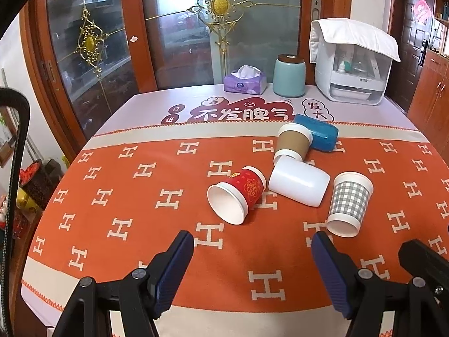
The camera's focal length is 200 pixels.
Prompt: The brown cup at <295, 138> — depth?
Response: Estimated at 15in.

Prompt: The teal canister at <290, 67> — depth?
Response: Estimated at 23in.

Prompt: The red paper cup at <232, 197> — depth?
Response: Estimated at 12in.

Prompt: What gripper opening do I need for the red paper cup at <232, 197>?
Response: That'd be about 2in.

